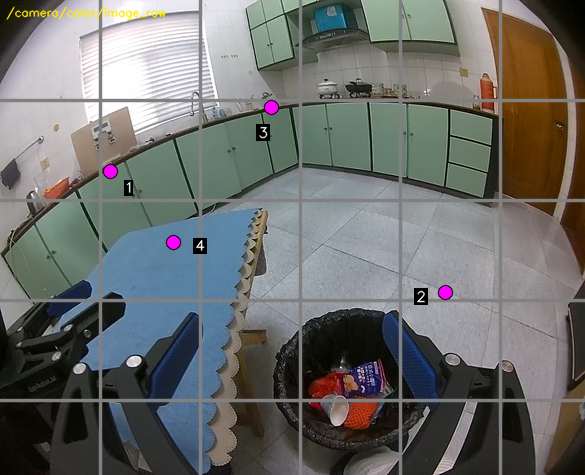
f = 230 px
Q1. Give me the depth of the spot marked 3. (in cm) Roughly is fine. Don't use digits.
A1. two hundred two centimetres

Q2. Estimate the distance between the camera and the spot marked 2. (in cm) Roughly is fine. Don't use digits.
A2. eighty-four centimetres

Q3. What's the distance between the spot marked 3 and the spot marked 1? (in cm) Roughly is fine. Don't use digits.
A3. one hundred sixty-seven centimetres

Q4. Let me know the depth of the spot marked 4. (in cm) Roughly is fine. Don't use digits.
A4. fifty-three centimetres

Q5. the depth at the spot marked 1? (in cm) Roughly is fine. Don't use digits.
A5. one hundred fourteen centimetres

